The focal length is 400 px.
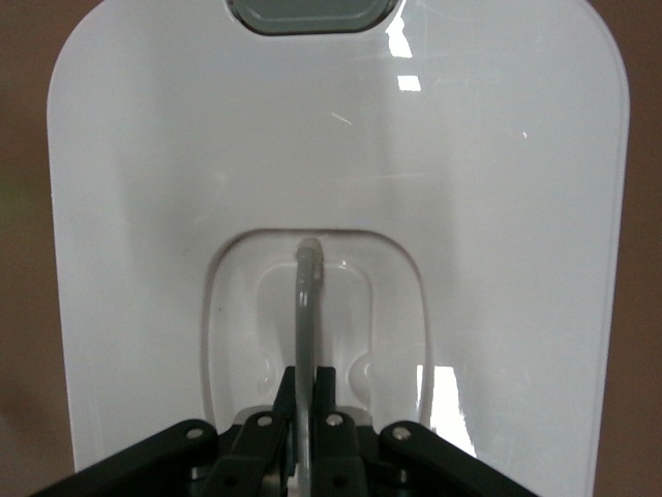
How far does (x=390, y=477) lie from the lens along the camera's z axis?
106 millimetres

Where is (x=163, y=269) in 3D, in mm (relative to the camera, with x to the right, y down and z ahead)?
(-76, 7, 178)

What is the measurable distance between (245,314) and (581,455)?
161 millimetres

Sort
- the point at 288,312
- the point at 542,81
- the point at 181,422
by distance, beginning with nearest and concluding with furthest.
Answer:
the point at 181,422, the point at 542,81, the point at 288,312

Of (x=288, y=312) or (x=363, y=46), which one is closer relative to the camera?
(x=363, y=46)

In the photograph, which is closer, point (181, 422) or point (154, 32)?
point (181, 422)

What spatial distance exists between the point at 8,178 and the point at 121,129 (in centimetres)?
42.3

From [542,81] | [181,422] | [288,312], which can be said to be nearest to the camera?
[181,422]

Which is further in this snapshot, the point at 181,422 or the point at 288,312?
the point at 288,312

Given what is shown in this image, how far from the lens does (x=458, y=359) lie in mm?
171

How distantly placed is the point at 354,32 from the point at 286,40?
0.027m

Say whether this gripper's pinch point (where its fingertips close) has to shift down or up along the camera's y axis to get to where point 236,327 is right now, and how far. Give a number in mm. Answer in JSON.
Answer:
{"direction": "up", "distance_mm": 28}

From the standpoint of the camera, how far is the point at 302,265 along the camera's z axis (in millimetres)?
168

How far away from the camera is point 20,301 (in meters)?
0.489

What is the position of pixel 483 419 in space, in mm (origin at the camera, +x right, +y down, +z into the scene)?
(66, 73, 175)

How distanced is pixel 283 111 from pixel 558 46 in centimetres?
10.6

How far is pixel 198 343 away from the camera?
182mm

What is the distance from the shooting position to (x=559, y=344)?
166 mm

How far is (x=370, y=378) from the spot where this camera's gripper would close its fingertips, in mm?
30

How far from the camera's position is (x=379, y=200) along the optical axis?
163mm

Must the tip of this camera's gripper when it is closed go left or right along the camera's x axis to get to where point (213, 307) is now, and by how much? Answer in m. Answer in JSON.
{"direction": "left", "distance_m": 0.045}

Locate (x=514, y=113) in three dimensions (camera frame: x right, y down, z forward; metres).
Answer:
(0.069, -0.053, 0.152)

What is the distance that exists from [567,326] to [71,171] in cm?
22.1

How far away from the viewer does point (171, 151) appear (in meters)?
0.168

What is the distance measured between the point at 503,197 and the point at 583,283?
48 mm

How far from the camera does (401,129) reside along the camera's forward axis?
15.7 centimetres

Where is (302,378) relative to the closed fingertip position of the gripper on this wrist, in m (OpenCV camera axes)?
(-0.001, -0.017, -0.020)
